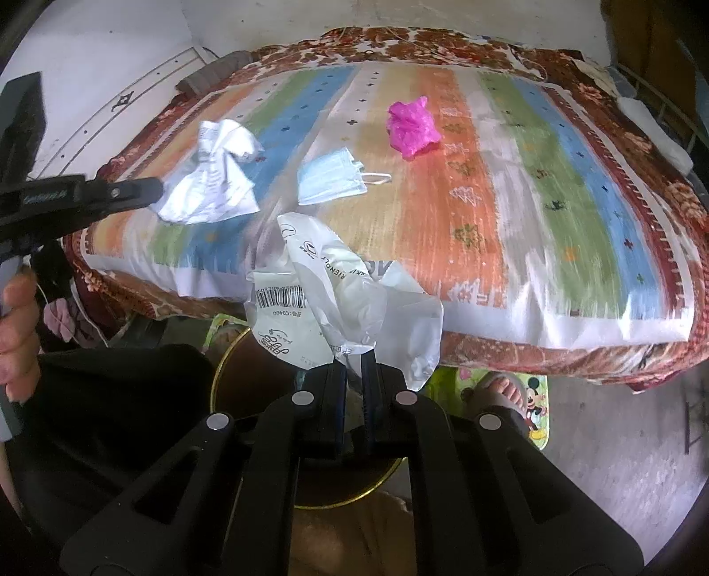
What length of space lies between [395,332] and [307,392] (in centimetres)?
6.5

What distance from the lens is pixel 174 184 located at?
5.89 inches

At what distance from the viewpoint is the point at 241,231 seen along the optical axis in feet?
1.12

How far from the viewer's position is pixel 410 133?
1.154ft

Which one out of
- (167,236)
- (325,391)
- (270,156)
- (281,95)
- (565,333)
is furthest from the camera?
(281,95)

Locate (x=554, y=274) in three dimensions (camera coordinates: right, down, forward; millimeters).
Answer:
(235, -7, 254)

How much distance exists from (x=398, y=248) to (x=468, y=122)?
35.5cm

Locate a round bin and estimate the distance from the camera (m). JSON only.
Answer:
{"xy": [231, 354], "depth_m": 0.318}

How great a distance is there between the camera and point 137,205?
0.13 metres

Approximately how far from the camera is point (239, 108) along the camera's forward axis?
640mm

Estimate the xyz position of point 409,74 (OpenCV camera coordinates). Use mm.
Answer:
(164, -591, 607)

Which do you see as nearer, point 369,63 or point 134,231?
point 134,231

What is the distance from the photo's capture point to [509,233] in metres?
0.29

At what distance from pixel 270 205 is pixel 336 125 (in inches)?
9.41

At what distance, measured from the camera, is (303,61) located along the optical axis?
82.8 centimetres

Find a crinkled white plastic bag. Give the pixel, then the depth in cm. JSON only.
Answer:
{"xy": [336, 283], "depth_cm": 13.3}

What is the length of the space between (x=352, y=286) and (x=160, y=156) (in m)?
0.81

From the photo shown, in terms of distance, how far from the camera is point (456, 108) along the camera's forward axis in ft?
1.53

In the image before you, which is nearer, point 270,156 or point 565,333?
point 565,333
